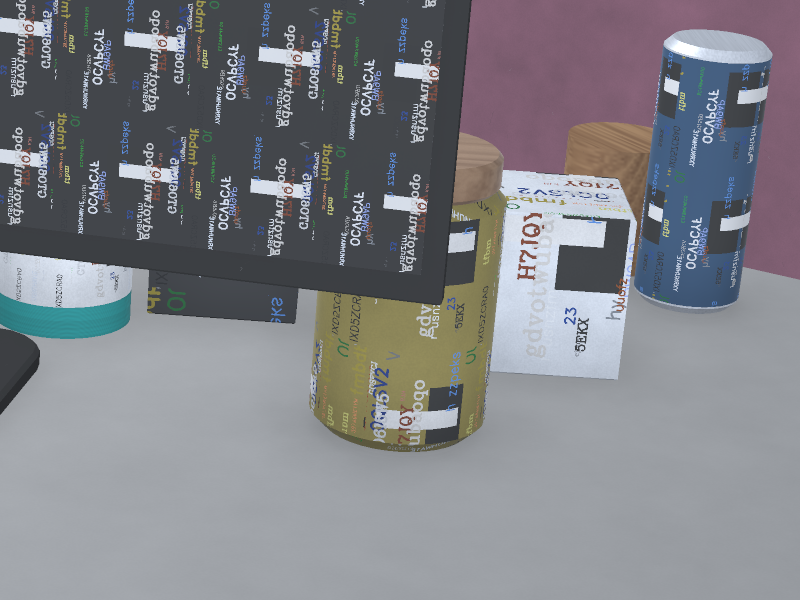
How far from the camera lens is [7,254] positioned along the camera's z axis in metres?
1.004

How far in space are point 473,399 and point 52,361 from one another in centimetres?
19.3

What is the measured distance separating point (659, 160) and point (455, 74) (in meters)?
0.284

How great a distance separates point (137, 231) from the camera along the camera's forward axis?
86.9cm

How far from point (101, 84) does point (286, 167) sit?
3.05 inches

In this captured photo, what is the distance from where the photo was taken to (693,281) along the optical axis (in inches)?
43.35

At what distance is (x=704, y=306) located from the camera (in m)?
1.106

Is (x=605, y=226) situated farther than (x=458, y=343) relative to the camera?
Yes

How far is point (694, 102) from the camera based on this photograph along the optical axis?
3.522 feet

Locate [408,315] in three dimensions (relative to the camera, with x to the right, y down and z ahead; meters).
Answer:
(0.003, 0.006, 0.892)

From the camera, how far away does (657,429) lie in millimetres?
964

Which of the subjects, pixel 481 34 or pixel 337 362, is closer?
pixel 337 362

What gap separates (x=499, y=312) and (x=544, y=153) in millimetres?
634

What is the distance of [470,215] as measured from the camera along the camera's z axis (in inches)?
34.92

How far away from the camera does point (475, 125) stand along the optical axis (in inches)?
64.65

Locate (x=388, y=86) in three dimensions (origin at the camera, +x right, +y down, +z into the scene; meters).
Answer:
(-0.004, -0.080, 0.837)

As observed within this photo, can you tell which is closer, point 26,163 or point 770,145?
point 26,163
